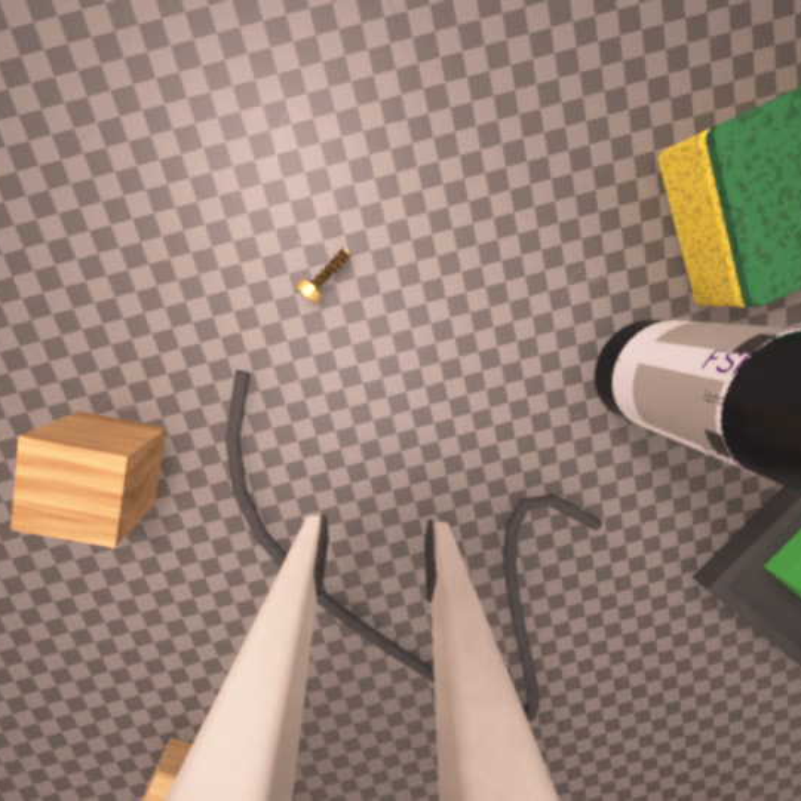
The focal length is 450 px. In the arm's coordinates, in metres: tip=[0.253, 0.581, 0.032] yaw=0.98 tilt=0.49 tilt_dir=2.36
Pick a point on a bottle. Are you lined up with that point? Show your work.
Bottle: at (767, 399)
Going straight down, the gripper lands at: (365, 452)
Offset right in the image ≈ 0.109 m
Offset up in the image ≈ 0.048 m
Image right, in the arm's axes = (cos(yaw), sin(yaw)) = (cos(0.98), sin(0.98)) = (0.557, 0.830)
Image up, in the arm's axes = (-sin(yaw), cos(yaw)) = (-0.830, 0.557)
Move = offset right × image right + offset up × image up = 0.109 × (0.557, 0.830) + 0.048 × (-0.830, 0.557) = (0.021, 0.117) m
Target = tip + move = (0.253, 0.581) + (0.021, 0.117) = (0.274, 0.698) m
Length of the move = √(0.021² + 0.117²) = 0.119 m
Lined up (within 0.02 m)? 0.119 ≥ 0.02, so no
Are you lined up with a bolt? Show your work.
Bolt: at (322, 276)
Going straight down, the gripper lands at: (365, 452)
Offset right in the image ≈ -0.022 m
Offset up in the image ≈ 0.081 m
Image right, in the arm's axes = (cos(yaw), sin(yaw)) = (cos(0.98), sin(0.98)) = (0.557, 0.830)
Image up, in the arm's axes = (-sin(yaw), cos(yaw)) = (-0.830, 0.557)
Move = offset right × image right + offset up × image up = -0.022 × (0.557, 0.830) + 0.081 × (-0.830, 0.557) = (-0.079, 0.027) m
Target = tip + move = (0.253, 0.581) + (-0.079, 0.027) = (0.174, 0.608) m
Length of the move = √((-0.079)² + 0.027²) = 0.083 m
Lined up (within 0.02 m)? 0.083 ≥ 0.02, so no
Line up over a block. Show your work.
Block: at (86, 478)
Going straight down, the gripper lands at: (365, 452)
Offset right in the image ≈ -0.108 m
Offset up in the image ≈ 0.002 m
Image right, in the arm's axes = (cos(yaw), sin(yaw)) = (cos(0.98), sin(0.98)) = (0.557, 0.830)
Image up, in the arm's axes = (-sin(yaw), cos(yaw)) = (-0.830, 0.557)
Move = offset right × image right + offset up × image up = -0.108 × (0.557, 0.830) + 0.002 × (-0.830, 0.557) = (-0.062, -0.089) m
Target = tip + move = (0.253, 0.581) + (-0.062, -0.089) = (0.191, 0.492) m
Length of the move = √((-0.062)² + (-0.089)²) = 0.108 m
Lined up before the move (within 0.02 m)? 0.108 ≥ 0.02, so no
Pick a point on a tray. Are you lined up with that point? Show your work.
Tray: at (773, 597)
Going straight down, the gripper lands at: (365, 452)
Offset right in the image ≈ 0.227 m
Offset up in the image ≈ -0.079 m
Image right, in the arm's axes = (cos(yaw), sin(yaw)) = (cos(0.98), sin(0.98)) = (0.557, 0.830)
Image up, in the arm's axes = (-sin(yaw), cos(yaw)) = (-0.830, 0.557)
Move = offset right × image right + offset up × image up = 0.227 × (0.557, 0.830) + (-0.079) × (-0.830, 0.557) = (0.192, 0.144) m
Target = tip + move = (0.253, 0.581) + (0.192, 0.144) = (0.445, 0.725) m
Length of the move = √(0.192² + 0.144²) = 0.240 m
Lined up (within 0.02 m)? 0.240 ≥ 0.02, so no
